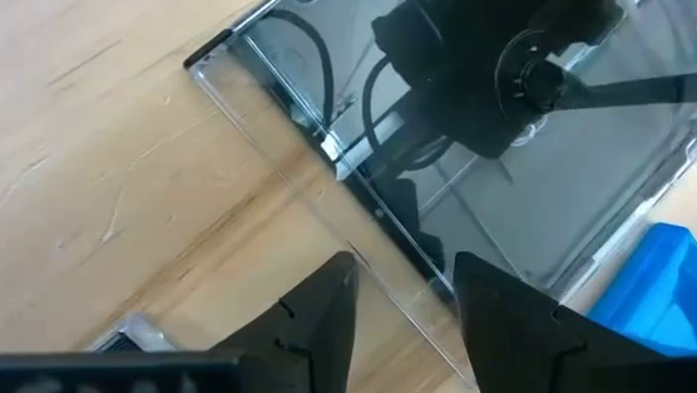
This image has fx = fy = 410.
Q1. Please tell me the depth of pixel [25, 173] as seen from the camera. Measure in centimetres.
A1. 8.1

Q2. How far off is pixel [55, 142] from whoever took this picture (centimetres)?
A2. 8.1

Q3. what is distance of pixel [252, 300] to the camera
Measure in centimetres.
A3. 9.6

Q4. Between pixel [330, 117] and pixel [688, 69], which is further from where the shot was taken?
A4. pixel [688, 69]

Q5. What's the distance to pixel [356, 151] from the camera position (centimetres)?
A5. 9.6

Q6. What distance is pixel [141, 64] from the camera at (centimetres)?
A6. 8.2

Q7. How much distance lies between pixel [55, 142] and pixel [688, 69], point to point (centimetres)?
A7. 17.4

